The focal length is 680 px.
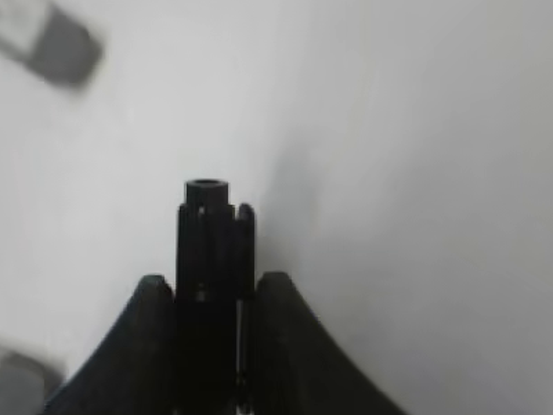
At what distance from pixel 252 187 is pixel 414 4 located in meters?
0.054

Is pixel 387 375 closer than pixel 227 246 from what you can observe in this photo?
No

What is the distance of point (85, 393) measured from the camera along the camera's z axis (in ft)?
0.265

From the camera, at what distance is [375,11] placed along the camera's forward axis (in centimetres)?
15.2

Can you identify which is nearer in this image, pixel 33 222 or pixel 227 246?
pixel 227 246

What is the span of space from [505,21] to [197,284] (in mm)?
93

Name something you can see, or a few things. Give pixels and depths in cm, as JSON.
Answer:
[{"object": "barrel", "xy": [209, 339], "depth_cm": 11.4}]

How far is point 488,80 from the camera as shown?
0.155 metres

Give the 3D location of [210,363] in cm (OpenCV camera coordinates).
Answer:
(-1.1, 2.6, 11.5)

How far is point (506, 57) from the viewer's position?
0.155 metres

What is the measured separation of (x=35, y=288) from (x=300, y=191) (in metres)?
0.066

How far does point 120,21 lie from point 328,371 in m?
0.098

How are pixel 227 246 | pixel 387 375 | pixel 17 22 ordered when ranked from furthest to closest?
1. pixel 387 375
2. pixel 17 22
3. pixel 227 246

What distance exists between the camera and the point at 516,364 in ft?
0.531

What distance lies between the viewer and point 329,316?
0.523 feet

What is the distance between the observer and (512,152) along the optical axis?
15.7 centimetres

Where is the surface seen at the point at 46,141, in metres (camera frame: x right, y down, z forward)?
(-0.053, -0.015, 0.153)

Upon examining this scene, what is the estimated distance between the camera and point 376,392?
8.5 cm
